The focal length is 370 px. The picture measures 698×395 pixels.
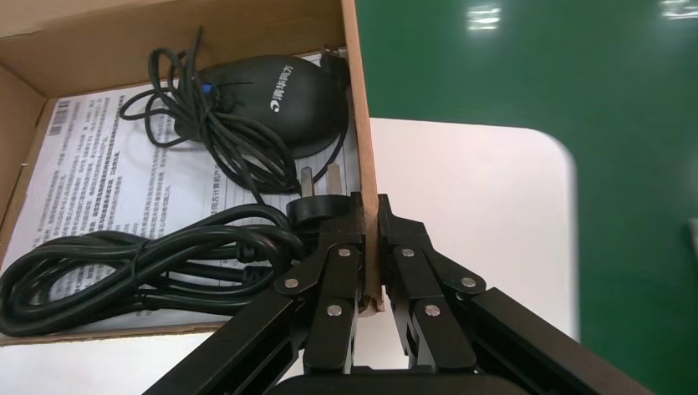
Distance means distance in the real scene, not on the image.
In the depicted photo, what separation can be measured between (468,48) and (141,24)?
1.162 feet

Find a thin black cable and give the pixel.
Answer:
(202,134)

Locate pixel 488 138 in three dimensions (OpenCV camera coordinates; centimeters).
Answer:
(14.1, -6.0, 36.7)

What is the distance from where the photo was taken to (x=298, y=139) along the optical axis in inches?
8.02

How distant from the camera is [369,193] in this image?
0.486 ft

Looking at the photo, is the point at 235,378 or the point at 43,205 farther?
the point at 43,205

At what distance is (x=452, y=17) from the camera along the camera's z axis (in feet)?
1.501

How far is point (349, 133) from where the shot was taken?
0.720 feet

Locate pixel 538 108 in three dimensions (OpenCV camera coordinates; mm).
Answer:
(207, -97, 397)

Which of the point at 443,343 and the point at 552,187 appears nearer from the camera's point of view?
the point at 443,343

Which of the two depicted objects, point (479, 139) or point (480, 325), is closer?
point (480, 325)

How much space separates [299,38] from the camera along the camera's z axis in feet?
0.799

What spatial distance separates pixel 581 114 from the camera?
1.270ft

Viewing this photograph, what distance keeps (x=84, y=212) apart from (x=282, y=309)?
0.209 metres

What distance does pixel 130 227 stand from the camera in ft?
0.727

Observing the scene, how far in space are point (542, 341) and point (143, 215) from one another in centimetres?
22.4

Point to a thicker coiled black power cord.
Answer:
(135, 264)

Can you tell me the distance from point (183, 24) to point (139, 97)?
2.59 inches

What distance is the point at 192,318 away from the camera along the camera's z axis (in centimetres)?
18.3

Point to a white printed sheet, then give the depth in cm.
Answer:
(102, 181), 23.9 cm

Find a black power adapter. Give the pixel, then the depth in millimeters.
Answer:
(286, 100), 202 millimeters
